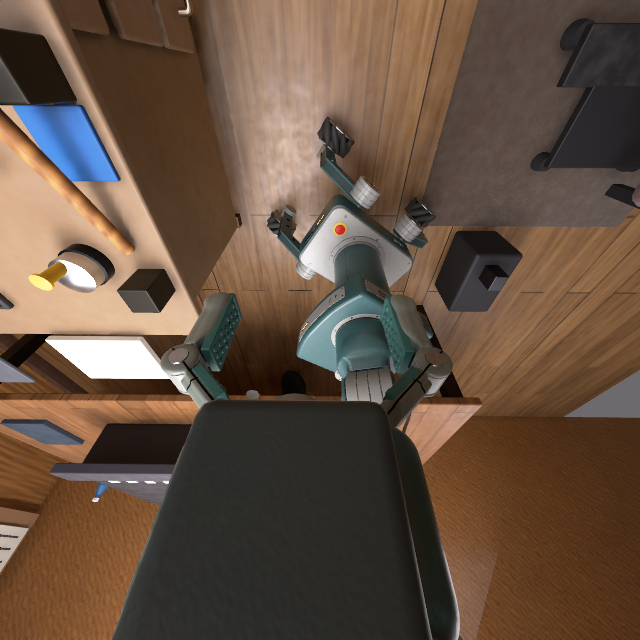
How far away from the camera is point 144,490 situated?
125.3 cm

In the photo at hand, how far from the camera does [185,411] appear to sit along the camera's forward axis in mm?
1170

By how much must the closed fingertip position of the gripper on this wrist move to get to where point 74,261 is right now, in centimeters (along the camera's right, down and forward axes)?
(-53.2, -12.0, 41.2)

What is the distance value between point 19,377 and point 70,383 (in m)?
1.92

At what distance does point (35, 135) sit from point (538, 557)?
3.58 m

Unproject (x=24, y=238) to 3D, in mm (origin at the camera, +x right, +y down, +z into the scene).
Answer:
(-674, -186, 556)

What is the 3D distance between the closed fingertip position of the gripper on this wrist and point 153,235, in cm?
59.5

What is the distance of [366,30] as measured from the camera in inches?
32.06

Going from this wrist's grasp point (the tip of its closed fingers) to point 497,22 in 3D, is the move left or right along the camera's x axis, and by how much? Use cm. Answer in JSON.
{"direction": "right", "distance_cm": 58.4}

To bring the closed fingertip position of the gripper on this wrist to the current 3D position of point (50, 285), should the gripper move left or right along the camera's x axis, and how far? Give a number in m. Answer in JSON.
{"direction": "left", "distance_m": 0.542}

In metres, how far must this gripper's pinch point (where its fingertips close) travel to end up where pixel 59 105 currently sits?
0.59

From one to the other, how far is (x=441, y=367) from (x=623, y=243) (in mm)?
2091

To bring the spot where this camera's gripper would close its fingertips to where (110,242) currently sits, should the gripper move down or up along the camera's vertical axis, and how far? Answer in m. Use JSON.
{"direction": "up", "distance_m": 0.171}

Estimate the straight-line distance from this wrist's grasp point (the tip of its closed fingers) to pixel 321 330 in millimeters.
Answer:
501

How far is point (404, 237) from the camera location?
35.19 inches

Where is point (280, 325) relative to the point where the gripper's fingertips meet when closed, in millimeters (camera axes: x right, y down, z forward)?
(-289, 48, 1691)

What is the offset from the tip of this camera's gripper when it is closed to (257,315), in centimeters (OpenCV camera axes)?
(-44.2, -2.5, 162.2)

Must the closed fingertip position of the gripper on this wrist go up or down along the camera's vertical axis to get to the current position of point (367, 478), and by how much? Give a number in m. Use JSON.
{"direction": "down", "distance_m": 0.028}

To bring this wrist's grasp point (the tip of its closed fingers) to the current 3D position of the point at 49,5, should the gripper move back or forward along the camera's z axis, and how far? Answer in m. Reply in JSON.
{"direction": "forward", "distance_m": 0.206}

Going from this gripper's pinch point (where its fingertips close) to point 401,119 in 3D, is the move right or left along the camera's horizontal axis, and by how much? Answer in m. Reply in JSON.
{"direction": "right", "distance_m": 0.331}
